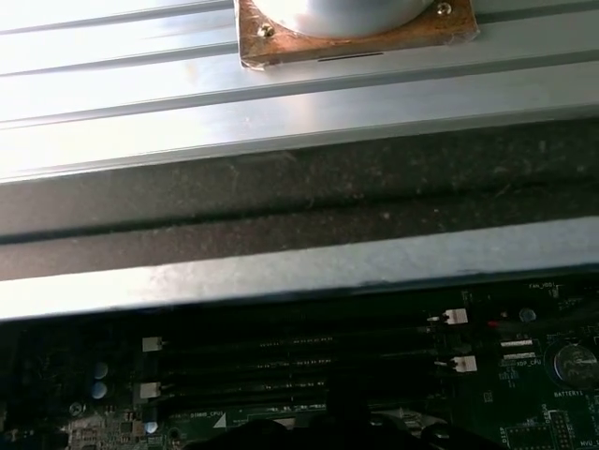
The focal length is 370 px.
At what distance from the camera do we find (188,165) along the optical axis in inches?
1.88

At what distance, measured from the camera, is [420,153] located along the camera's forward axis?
0.05 meters

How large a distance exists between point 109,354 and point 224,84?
0.18 meters

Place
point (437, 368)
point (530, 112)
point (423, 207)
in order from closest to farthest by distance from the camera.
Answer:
1. point (423, 207)
2. point (437, 368)
3. point (530, 112)

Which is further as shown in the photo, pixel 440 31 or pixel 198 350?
pixel 440 31

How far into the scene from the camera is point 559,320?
17.8 cm

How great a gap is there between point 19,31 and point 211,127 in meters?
0.18

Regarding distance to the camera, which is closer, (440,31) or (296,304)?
(296,304)

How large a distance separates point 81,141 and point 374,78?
0.667 ft

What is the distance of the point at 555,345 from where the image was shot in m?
0.17

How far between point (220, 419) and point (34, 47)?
0.973ft

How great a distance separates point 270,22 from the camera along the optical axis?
0.25 meters

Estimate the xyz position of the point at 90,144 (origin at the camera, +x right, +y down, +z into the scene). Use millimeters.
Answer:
(-142, -58, 250)

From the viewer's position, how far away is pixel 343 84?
0.25 metres

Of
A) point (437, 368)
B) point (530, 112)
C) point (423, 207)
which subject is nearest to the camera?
point (423, 207)

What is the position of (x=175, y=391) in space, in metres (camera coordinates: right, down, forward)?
(-0.060, 0.078, 0.179)

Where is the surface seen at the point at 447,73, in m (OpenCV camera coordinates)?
(0.099, -0.104, 0.245)

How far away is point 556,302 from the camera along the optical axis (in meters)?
0.18

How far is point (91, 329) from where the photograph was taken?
0.19 m

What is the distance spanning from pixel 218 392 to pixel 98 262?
153 millimetres

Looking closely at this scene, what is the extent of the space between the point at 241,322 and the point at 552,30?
0.903ft

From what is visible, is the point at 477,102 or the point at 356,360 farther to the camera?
the point at 477,102

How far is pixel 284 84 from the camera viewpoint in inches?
9.85
